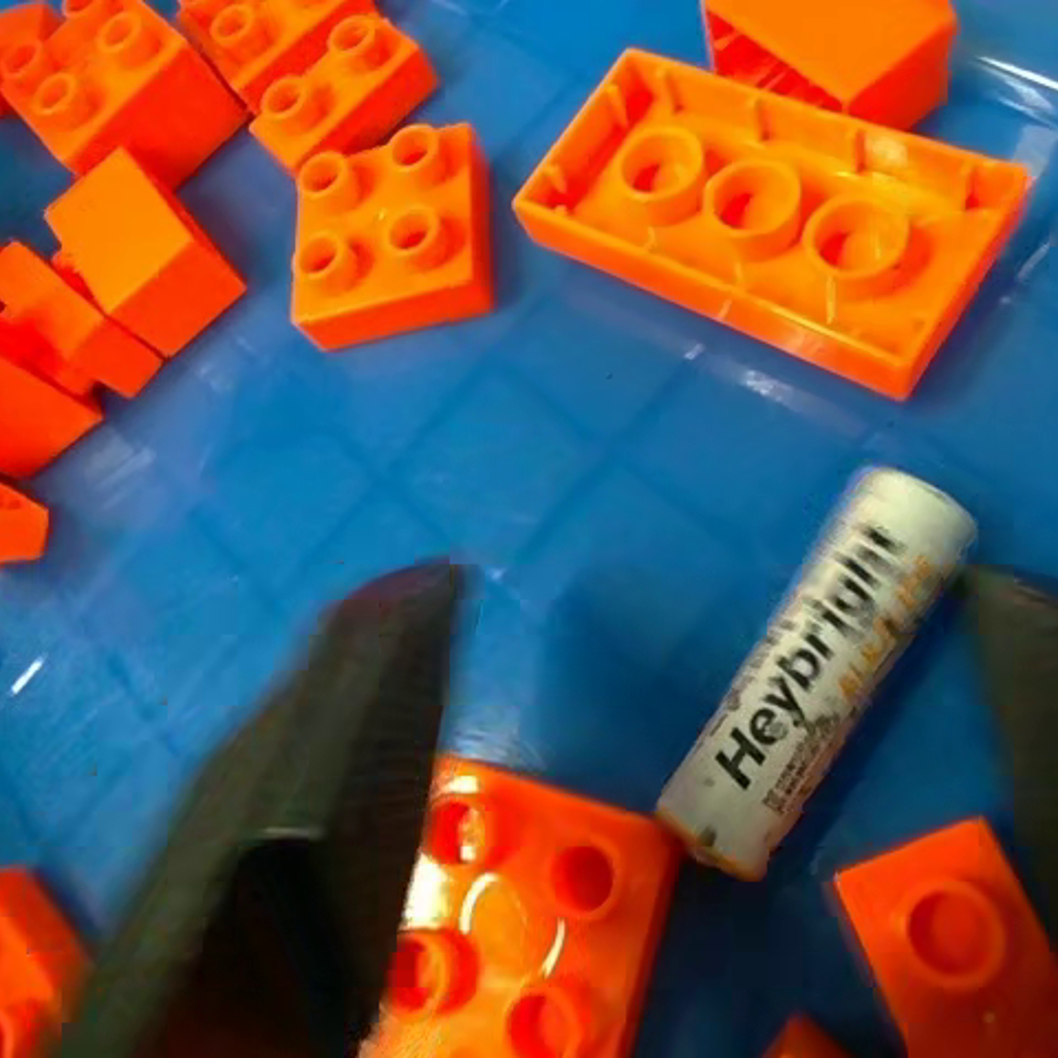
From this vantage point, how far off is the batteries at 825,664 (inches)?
Around 3.8 inches
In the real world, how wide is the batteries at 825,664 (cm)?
Around 1.4 centimetres
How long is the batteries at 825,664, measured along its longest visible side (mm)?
Around 50 millimetres
